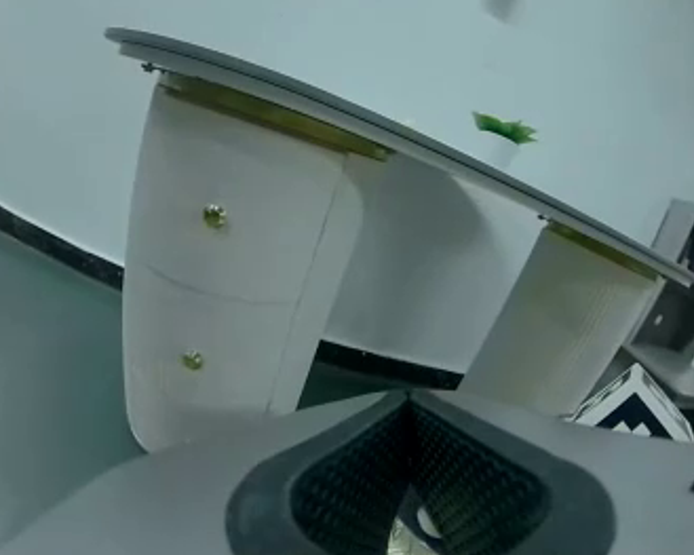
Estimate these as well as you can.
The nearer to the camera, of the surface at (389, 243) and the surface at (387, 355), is the surface at (389, 243).
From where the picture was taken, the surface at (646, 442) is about 5.6cm away.
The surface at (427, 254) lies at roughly 92.7cm from the camera.
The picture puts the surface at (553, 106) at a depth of 72.7cm.
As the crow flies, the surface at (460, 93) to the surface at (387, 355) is 85.5cm.
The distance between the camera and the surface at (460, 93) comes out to 73.8cm.
